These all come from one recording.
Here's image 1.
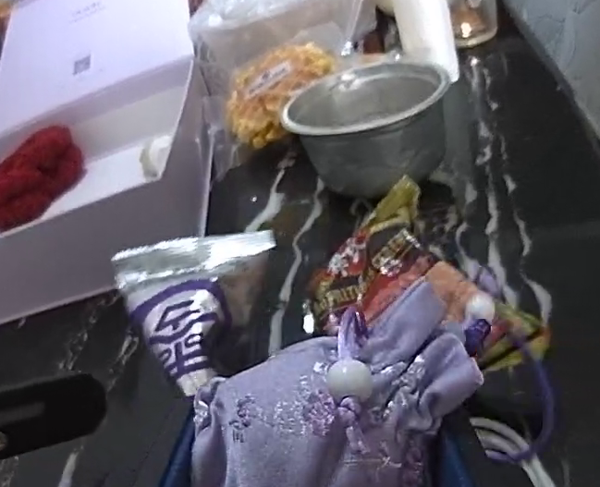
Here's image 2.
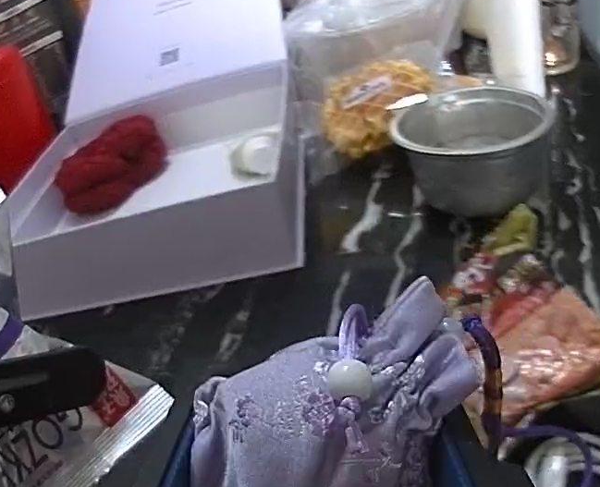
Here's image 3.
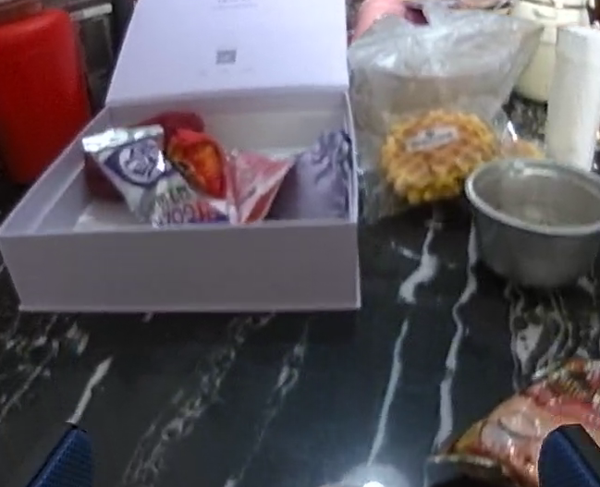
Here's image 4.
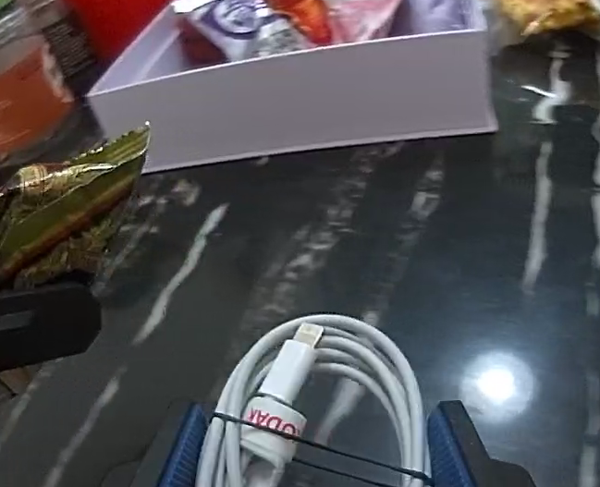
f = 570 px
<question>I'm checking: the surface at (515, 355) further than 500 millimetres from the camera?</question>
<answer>no</answer>
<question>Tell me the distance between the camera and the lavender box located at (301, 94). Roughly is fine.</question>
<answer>Along the camera's viewing axis, the lavender box located at (301, 94) is 288 millimetres out.</answer>
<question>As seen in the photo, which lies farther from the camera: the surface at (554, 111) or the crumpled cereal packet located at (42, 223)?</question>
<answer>Of the surface at (554, 111) and the crumpled cereal packet located at (42, 223), the one with the larger depth is the surface at (554, 111).</answer>
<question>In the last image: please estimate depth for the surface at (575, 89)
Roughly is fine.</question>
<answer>Seen from the camera, the surface at (575, 89) lies at a depth of 297 millimetres.</answer>
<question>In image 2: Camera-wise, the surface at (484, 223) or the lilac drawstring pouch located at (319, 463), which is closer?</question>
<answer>Of the surface at (484, 223) and the lilac drawstring pouch located at (319, 463), the shallower in depth is the lilac drawstring pouch located at (319, 463).</answer>
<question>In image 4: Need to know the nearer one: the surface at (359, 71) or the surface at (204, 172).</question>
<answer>Looking at the surface at (359, 71) and the surface at (204, 172), what sits nearer the lens is the surface at (359, 71).</answer>
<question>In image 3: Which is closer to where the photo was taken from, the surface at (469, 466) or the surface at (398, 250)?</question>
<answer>Comparing the surface at (469, 466) and the surface at (398, 250), the smaller distance from the camera belongs to the surface at (469, 466).</answer>
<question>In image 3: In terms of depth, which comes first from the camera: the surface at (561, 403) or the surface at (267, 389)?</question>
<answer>Of the surface at (561, 403) and the surface at (267, 389), nearest the camera position is the surface at (561, 403).</answer>
